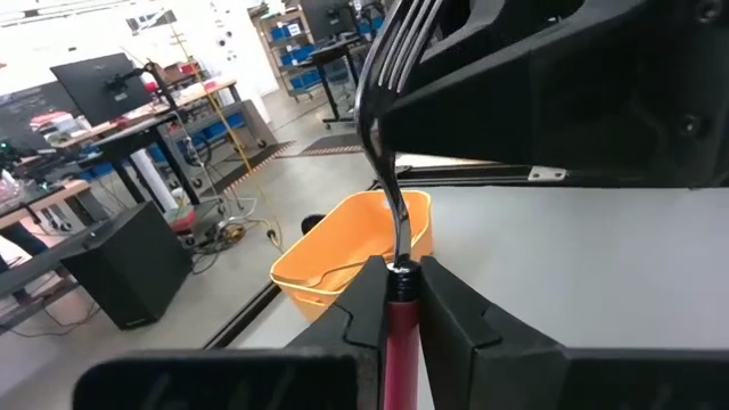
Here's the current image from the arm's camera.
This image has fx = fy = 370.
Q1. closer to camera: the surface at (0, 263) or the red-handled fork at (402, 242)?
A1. The red-handled fork at (402, 242)

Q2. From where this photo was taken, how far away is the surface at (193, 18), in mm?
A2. 4769 mm

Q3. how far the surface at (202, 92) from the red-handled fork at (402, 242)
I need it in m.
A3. 4.330 m

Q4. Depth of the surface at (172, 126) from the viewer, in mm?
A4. 3469 mm

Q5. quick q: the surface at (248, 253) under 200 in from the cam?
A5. Yes

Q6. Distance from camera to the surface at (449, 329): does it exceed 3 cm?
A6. Yes

